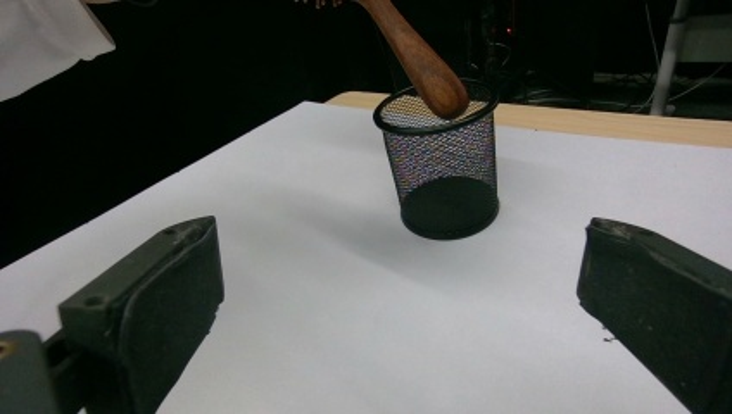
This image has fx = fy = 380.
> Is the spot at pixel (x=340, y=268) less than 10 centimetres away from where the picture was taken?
no
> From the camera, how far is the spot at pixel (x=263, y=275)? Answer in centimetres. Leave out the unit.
31.2
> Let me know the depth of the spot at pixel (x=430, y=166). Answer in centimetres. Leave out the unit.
25.8
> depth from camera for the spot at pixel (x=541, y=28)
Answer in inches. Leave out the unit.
66.9
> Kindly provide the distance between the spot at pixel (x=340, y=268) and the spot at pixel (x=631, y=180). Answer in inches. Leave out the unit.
9.5
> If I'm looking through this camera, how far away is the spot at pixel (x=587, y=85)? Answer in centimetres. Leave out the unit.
151.4
